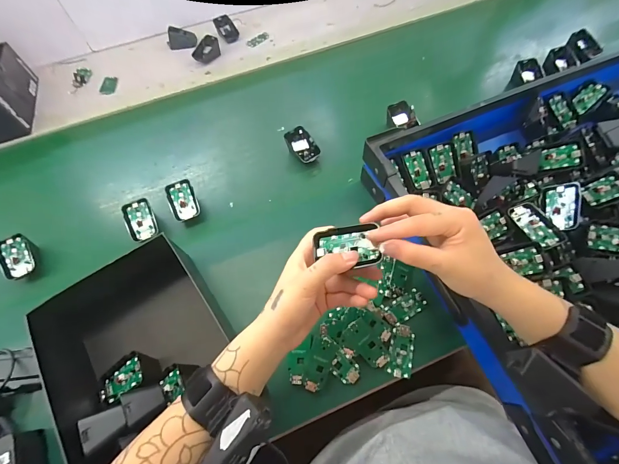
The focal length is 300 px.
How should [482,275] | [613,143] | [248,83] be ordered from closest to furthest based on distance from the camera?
1. [482,275]
2. [613,143]
3. [248,83]

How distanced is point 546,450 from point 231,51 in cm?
93.2

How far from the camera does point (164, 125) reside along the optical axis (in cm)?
64.8

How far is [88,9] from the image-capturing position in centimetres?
75.9

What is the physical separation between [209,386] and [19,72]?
89.6 centimetres

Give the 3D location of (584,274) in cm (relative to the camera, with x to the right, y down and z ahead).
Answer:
(34.8, 5.4, 37.9)

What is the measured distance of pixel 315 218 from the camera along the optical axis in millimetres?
495

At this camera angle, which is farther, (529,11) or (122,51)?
(529,11)

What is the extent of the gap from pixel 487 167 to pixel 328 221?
0.26m

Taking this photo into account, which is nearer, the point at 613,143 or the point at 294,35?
the point at 613,143

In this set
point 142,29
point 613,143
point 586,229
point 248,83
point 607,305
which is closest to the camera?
point 607,305

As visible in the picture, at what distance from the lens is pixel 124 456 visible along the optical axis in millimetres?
243

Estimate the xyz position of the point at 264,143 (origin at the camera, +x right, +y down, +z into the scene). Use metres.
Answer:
(-0.091, -0.176, 0.600)

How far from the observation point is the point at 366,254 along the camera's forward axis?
0.29 m

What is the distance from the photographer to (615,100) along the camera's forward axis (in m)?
0.54

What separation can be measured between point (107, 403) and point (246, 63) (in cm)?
72.1

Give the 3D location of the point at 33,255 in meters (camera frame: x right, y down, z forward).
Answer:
(-0.441, 0.038, 0.480)

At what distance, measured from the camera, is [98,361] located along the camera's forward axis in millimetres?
395

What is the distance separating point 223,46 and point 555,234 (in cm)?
82.5

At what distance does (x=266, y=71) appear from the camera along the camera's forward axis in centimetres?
68.9

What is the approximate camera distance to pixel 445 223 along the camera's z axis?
0.26 metres

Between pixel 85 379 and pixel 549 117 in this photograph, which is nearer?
pixel 85 379

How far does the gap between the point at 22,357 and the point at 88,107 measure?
1.855 ft
